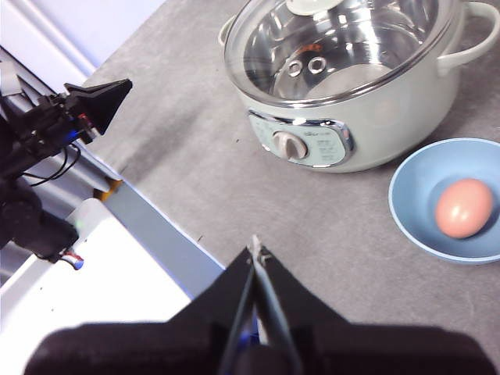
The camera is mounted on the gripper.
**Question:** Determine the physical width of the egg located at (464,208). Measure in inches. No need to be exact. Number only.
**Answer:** 2

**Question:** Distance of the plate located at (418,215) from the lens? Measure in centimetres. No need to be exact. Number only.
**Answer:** 35

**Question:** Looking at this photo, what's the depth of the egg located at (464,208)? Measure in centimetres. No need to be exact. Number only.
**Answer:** 32

